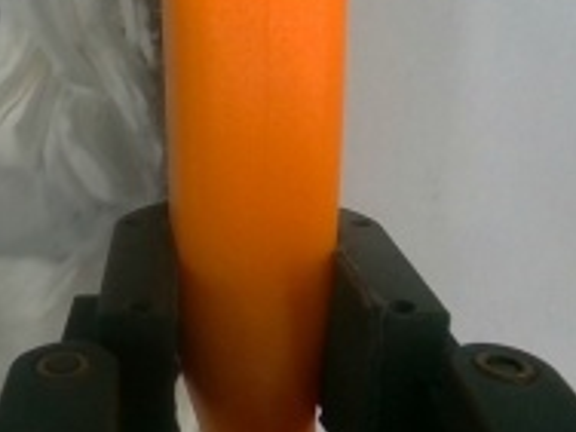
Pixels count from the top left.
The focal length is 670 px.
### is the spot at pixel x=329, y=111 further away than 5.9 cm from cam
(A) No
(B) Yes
(B) Yes

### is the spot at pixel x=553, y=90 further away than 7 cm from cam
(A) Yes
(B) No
(A) Yes

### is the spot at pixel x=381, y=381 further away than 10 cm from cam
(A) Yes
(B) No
(B) No

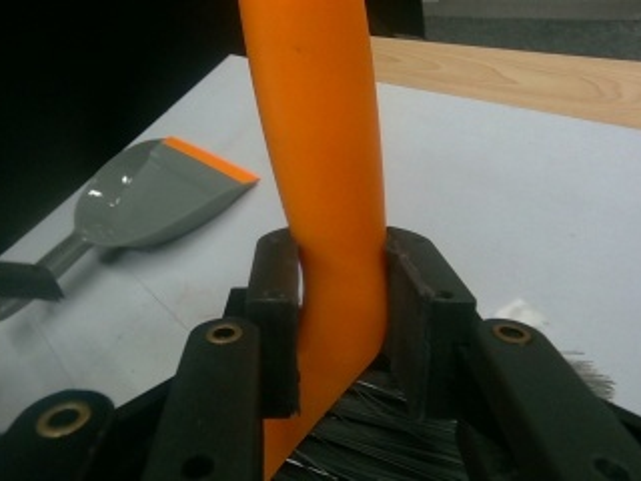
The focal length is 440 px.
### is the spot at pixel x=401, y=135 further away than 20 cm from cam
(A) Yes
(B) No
(A) Yes

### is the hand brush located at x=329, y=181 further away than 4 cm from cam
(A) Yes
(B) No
(A) Yes

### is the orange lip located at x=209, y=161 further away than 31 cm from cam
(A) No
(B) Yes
(B) Yes

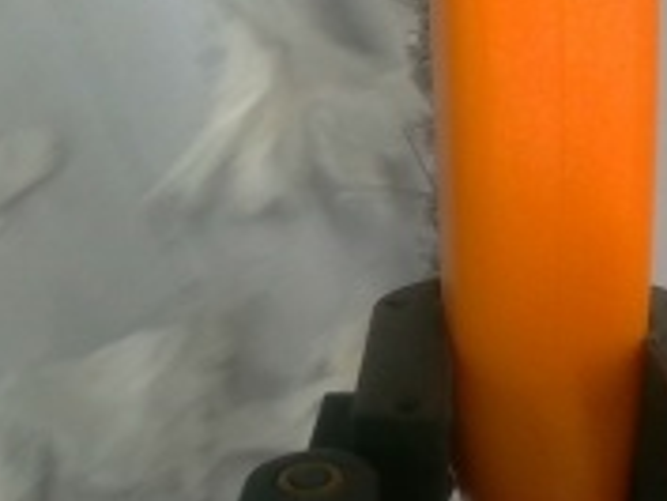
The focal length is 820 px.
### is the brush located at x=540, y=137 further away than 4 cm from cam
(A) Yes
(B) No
(A) Yes

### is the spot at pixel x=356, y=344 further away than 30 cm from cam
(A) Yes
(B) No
(B) No

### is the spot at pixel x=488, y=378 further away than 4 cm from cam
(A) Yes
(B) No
(A) Yes

